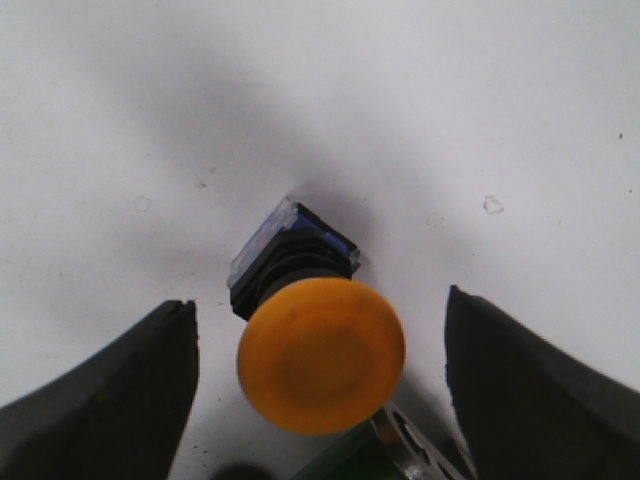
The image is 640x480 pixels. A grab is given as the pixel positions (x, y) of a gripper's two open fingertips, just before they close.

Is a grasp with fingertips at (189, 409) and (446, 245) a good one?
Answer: Yes

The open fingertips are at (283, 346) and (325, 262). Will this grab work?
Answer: No

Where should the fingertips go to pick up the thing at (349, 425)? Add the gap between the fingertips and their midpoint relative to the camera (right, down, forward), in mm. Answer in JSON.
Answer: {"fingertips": [[198, 346], [406, 267]], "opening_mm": 62, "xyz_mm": [-4, 25, 137]}

